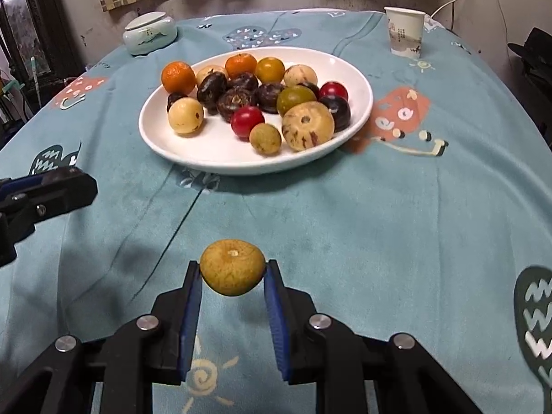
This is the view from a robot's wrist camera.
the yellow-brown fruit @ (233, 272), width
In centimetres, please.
2.6 centimetres
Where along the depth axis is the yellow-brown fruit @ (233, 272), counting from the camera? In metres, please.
0.106 metres
